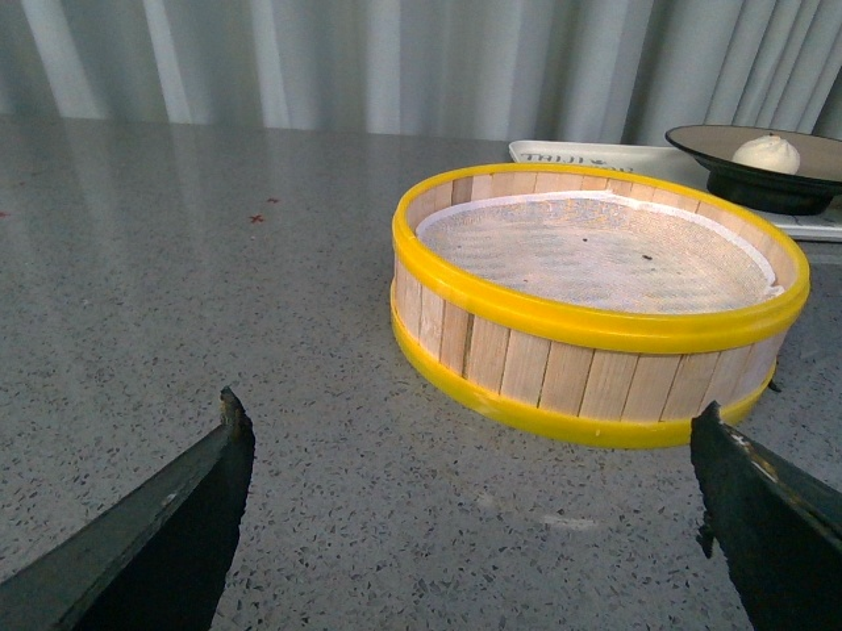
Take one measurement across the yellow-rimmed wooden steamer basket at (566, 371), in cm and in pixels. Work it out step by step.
True size ~ 18.0 cm
Edge pixels: (395, 269), (781, 341)
Apparent size = sqrt((781 - 395)**2 + (341 - 269)**2) = 393 px
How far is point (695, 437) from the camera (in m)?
0.099
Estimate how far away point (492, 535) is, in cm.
19.3
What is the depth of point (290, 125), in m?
0.724
